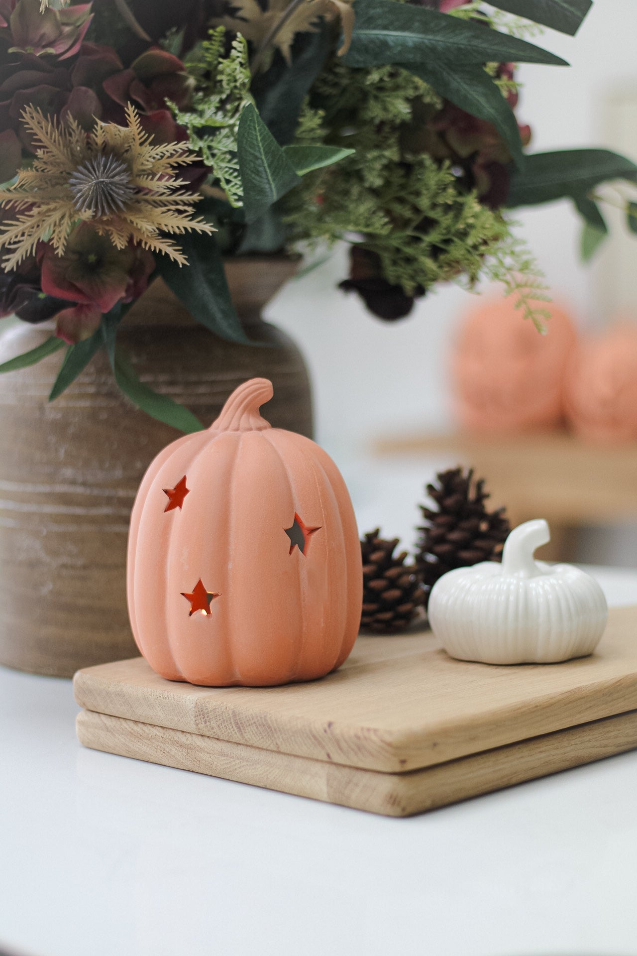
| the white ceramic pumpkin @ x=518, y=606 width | 8.7 cm. |
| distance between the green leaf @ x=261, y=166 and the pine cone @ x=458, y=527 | 28.0 cm. |
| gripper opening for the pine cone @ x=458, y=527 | 5.4 cm. |
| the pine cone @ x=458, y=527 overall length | 8.6 cm. |
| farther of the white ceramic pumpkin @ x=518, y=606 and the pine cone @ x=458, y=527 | The pine cone. |
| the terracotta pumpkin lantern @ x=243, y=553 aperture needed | 11.0 cm. |
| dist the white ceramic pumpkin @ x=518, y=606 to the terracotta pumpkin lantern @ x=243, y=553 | 13.8 cm. |
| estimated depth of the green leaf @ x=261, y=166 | 75.3 cm. |
